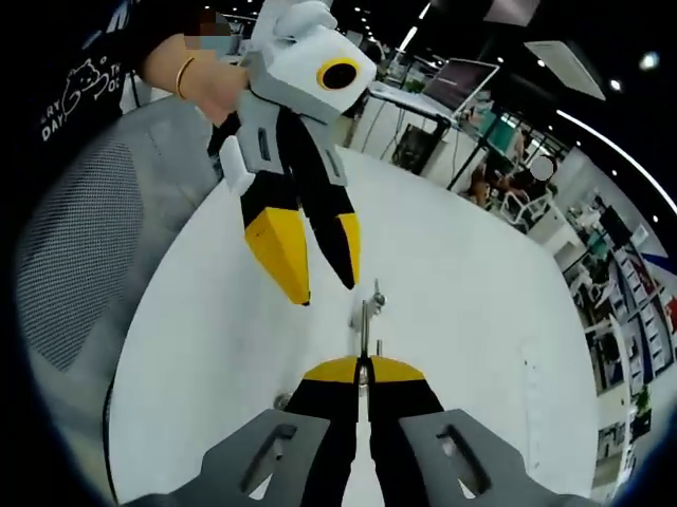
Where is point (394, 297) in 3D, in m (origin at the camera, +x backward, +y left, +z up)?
(-0.285, -0.053, -0.052)

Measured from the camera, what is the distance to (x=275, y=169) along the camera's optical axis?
10.7cm

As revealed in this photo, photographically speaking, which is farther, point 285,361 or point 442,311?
point 442,311

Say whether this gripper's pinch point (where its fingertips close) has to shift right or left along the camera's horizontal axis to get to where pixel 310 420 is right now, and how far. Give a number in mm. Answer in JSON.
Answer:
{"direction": "left", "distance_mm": 16}

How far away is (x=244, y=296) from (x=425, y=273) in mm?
257

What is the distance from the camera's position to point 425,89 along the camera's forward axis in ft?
2.155

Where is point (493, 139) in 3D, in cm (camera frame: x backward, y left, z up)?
(-131.7, -109.2, 91.8)

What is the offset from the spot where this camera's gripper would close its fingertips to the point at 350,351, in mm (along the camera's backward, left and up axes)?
(-96, 7, -37)

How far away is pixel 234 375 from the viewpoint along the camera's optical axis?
0.538 feet

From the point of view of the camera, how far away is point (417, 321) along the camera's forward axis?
0.273m

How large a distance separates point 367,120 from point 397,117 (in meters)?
0.269

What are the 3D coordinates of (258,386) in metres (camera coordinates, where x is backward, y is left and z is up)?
(-0.167, 0.086, -0.117)

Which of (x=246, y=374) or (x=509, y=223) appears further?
(x=509, y=223)

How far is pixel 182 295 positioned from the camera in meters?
0.186

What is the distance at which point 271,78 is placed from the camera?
0.094 meters

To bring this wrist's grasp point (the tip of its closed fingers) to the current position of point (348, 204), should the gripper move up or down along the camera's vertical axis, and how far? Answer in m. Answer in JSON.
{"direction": "up", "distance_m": 0.099}

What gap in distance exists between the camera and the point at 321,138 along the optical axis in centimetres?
14.8

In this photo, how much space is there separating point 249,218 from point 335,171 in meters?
0.079

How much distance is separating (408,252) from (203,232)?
0.301 m

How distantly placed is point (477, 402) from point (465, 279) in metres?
0.215

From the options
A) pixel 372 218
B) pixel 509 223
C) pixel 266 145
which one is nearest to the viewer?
pixel 266 145

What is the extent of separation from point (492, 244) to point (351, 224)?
0.496m

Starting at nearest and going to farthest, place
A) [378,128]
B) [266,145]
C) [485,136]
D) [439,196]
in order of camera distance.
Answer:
1. [266,145]
2. [439,196]
3. [485,136]
4. [378,128]

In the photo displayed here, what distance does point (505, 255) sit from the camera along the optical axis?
49.2 cm

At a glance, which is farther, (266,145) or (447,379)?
(447,379)

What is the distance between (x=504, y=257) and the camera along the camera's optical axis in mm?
480

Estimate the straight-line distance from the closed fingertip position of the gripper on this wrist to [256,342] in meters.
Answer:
0.120
